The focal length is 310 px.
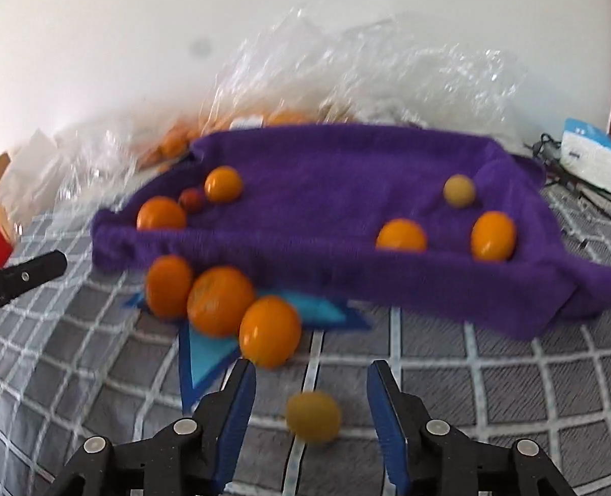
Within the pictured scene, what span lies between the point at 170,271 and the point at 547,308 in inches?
8.52

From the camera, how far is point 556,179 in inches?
10.81

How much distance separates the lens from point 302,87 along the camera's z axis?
40.2cm

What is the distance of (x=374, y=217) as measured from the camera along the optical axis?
0.754 ft

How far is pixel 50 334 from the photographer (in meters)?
0.182

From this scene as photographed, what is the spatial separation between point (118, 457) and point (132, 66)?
62.5 cm

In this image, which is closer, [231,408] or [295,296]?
[231,408]

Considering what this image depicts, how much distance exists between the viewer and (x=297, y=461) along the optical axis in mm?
112

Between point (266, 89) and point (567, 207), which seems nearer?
point (567, 207)

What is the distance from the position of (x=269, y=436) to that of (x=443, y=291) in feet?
0.374

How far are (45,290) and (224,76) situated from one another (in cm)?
36.9

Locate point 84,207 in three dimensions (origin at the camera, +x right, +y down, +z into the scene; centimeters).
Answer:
(-28.9, -6.4, 33.5)

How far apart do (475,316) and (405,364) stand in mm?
49

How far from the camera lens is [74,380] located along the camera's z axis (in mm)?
151

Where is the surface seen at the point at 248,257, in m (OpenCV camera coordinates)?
(-0.034, 0.005, 0.182)

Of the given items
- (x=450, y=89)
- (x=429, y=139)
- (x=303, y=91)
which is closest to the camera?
(x=429, y=139)

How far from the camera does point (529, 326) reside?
0.443 ft

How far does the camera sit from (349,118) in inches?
13.71

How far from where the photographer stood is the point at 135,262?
22.3cm

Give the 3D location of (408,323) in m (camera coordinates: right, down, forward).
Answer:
(0.057, 0.041, 0.164)

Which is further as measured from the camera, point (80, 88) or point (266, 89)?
point (80, 88)

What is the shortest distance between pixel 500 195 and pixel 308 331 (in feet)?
0.624

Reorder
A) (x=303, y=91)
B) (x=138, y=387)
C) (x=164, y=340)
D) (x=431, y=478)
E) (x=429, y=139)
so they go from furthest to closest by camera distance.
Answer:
1. (x=303, y=91)
2. (x=429, y=139)
3. (x=164, y=340)
4. (x=138, y=387)
5. (x=431, y=478)
